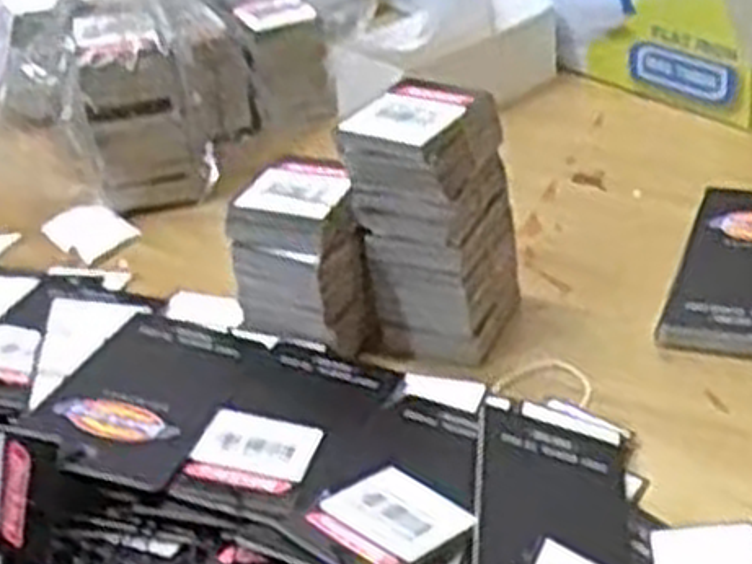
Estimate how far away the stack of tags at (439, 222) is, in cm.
48.5
